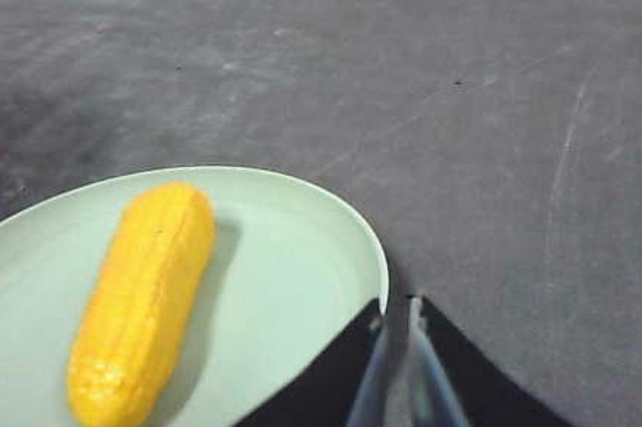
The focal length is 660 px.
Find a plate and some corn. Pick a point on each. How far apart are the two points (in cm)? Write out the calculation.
Plate: pixel (296, 265), depth ~ 32.6 cm
Corn: pixel (126, 346), depth ~ 24.4 cm
Offset in the image plane ~ 5.3 cm
Depth offset = 32.6 - 24.4 = 8.2 cm
Distance = sqrt(offset in the image plane**2 + depth offset**2) = sqrt(5.3**2 + 8.2**2) = 9.8 cm
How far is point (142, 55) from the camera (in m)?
0.57
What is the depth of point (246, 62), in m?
0.55
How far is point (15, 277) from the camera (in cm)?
31.8
